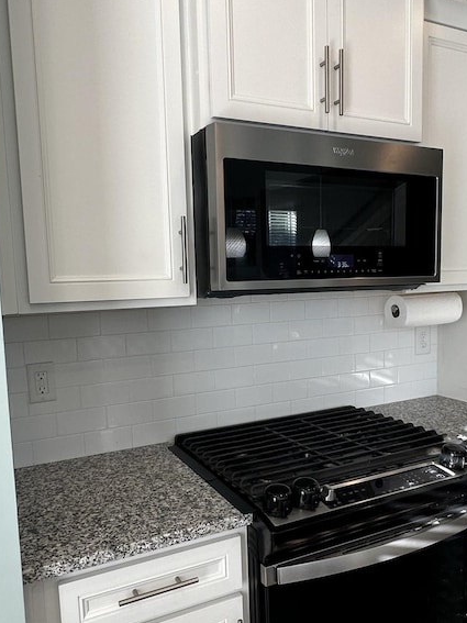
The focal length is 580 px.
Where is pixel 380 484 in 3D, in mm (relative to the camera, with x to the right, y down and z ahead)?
(392, 460, 1493)

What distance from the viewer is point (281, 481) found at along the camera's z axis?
4.92 ft

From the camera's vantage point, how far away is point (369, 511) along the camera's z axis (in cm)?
143

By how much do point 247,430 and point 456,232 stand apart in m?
1.03

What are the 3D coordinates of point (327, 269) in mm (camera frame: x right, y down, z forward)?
(271, -118, 1642)

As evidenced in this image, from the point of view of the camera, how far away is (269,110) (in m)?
1.59

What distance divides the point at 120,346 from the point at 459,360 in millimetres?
1418

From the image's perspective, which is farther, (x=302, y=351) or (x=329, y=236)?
(x=302, y=351)

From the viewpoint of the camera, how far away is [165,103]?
1.57 m

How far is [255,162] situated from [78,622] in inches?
45.8

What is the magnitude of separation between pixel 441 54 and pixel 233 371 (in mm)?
1298

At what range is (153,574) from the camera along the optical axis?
4.18 ft

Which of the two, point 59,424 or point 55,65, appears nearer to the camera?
point 55,65

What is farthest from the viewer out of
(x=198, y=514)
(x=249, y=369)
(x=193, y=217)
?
(x=249, y=369)

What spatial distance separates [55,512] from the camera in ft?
4.60

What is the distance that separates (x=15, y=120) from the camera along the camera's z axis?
1413 millimetres

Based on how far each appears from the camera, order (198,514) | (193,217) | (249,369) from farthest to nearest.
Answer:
1. (249,369)
2. (193,217)
3. (198,514)

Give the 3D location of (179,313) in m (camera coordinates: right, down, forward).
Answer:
(-0.18, 0.01, 1.93)

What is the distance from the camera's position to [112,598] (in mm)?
1241

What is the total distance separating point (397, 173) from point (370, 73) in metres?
0.30

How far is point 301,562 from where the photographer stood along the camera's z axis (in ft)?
4.41

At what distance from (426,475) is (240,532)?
560 mm

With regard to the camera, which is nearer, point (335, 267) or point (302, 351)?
point (335, 267)
